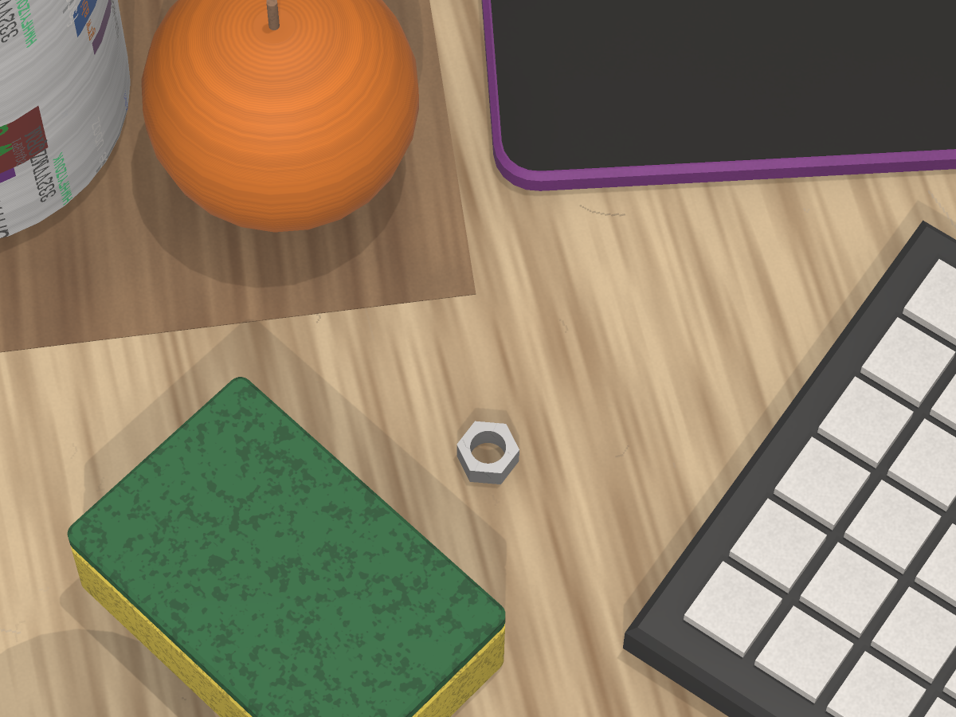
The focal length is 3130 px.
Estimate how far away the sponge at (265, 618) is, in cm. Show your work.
Actual size: about 6.1 cm
Endpoints: (197, 695), (376, 494)
Size in pixels = sqrt((376 - 197)^2 + (695 - 494)^2) = 269 px
Distance from the camera = focal length * actual size / size in pixels = 3130 * 6.1 / 269 = 71.0 cm
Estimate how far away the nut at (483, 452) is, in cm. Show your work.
Actual size: about 1.5 cm
Endpoints: (457, 450), (519, 455)
Size in pixels = sqrt((519 - 457)^2 + (455 - 450)^2) = 62 px
Distance from the camera = focal length * actual size / size in pixels = 3130 * 1.5 / 62 = 75.7 cm
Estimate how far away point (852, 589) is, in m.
0.708
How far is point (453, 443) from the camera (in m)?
0.742
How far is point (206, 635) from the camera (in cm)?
68.7
